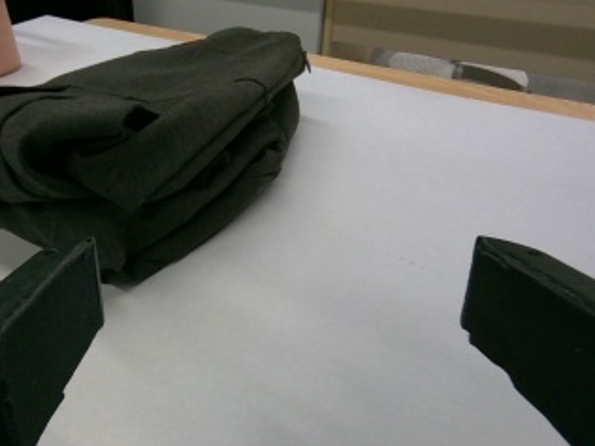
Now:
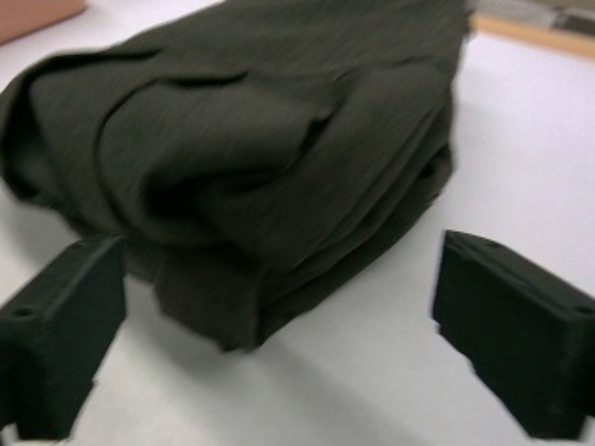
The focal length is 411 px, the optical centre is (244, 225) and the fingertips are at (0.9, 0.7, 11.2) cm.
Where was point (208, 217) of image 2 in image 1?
[75, 175]
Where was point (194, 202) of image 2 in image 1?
[65, 165]
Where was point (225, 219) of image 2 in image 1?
[83, 172]
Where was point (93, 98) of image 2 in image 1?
[0, 108]
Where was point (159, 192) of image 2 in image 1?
[36, 156]
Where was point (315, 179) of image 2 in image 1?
[148, 147]
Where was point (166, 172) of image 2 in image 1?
[36, 138]
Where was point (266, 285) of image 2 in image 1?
[133, 233]
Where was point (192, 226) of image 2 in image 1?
[67, 184]
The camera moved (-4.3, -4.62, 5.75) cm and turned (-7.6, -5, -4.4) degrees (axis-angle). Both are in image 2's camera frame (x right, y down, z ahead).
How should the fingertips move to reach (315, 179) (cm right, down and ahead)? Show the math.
Match in image 1: (148, 147)
Lens distortion: small
With the camera's turn undone = (148, 147) rotated by (7.6, 5, 4.4) degrees = (191, 84)
Shift in x = 191 − 315 = -124 px
Pixels from centre = 191 − 244 = -53 px
Depth = (focal length × move right − pixels from centre × move ahead) ÷ shift = (411 × (-4.3) − (-53) × 5.75) ÷ (-124) = (-1767.3 − (-304.75)) ÷ (-124) = -1462.55 ÷ (-124) = 11.8 cm
Right of the camera = (x − centre x) × depth ÷ focal length = (315 − 244) × 11.8 ÷ 411 = 2.0 cm
Down from the camera = (y − centre y) × depth ÷ focal length = (179 − 225) × 11.8 ÷ 411 = -1.3 cm
From the fingertips = (right, down, depth) − fingertips = (2.0, -1.3, 11.8) − (0.9, 0.7, 11.2) = (1.1, -2.0, 0.6) cm
Would the fingertips close on that exact spot? maybe
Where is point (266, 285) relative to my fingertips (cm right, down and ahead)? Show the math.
Match in image 1: (133, 233)
Lens distortion: small
With the camera's turn undone = (133, 233) rotated by (7.6, 5, 4.4) degrees = (172, 172)
Shift in y = 172 − 285 = -113 px
Pixels from centre = 172 − 225 = -53 px
Depth = (focal length × move down − pixels from centre × move ahead) ÷ shift = (411 × (-4.62) − (-53) × 5.75) ÷ (-113) = (-1898.82 − (-304.75)) ÷ (-113) = -1594.07 ÷ (-113) = 14.1 cm
Right of the camera = (x − centre x) × depth ÷ focal length = (266 − 244) × 14.1 ÷ 411 = 0.8 cm
Down from the camera = (y − centre y) × depth ÷ focal length = (285 − 225) × 14.1 ÷ 411 = 2.1 cm
From the fingertips = (right, down, depth) − fingertips = (0.8, 2.1, 14.1) − (0.9, 0.7, 11.2) = (-0.1, 1.4, 2.9) cm
Would the fingertips close on that exact spot? no
